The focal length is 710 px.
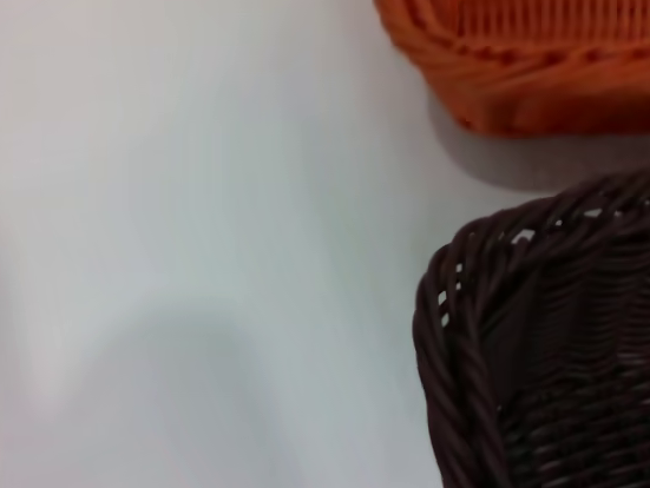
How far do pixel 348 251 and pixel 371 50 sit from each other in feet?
0.305

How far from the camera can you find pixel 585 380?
0.267 metres

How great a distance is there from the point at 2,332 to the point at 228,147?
0.117m

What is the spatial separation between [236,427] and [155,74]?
6.13 inches

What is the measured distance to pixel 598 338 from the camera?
10.18 inches

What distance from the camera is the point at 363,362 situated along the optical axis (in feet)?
0.919

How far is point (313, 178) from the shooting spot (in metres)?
0.302

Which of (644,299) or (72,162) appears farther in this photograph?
(72,162)

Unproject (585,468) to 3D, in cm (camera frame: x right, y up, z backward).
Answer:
(9.4, -8.1, -25.8)

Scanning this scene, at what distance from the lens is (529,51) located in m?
0.213

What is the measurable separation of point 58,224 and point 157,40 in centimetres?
9.3

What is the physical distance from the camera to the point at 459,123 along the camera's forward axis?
0.298m

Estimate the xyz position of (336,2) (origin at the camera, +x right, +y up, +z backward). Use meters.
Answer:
(0.005, 0.108, -0.324)

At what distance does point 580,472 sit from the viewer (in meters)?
0.258

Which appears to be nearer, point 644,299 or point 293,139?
point 644,299

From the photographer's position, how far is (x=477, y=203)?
298 millimetres
